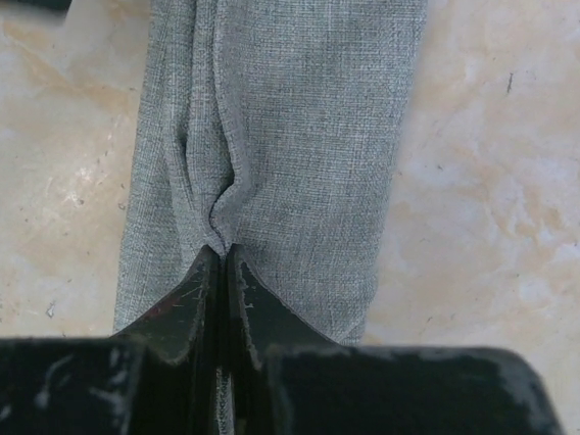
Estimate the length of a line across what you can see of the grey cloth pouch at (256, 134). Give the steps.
Real size ≈ 9.0 cm
Edge pixels: (139, 120), (394, 151)
Apparent size = √((394 − 139)² + (151 − 120)²) = 257 px
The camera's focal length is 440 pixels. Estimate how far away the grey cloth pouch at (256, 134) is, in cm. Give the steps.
Depth = focal length × real size ÷ apparent size = 440 × 9.0 ÷ 257 = 15.4 cm
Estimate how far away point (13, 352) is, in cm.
3.3
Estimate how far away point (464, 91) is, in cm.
16.1
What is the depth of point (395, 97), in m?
0.153
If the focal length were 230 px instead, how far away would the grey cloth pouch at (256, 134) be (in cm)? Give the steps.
Depth = focal length × real size ÷ apparent size = 230 × 9.0 ÷ 257 = 8.1 cm
